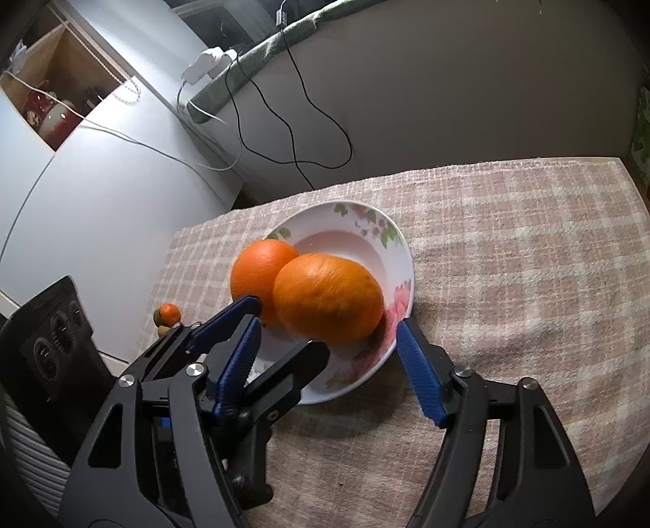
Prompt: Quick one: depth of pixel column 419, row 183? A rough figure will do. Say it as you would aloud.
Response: twenty-four centimetres

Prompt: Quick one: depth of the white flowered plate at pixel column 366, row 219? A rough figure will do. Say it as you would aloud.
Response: twenty-one centimetres

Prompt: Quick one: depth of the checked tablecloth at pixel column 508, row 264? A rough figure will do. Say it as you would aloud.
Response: fifteen centimetres

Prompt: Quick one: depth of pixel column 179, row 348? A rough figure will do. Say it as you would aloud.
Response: thirteen centimetres

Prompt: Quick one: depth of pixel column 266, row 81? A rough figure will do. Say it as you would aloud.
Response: forty-two centimetres

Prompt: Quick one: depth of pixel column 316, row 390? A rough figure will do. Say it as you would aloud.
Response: fifteen centimetres

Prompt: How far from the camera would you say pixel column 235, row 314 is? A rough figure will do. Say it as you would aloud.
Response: sixteen centimetres

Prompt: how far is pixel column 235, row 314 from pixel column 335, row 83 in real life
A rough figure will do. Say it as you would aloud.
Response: forty-seven centimetres

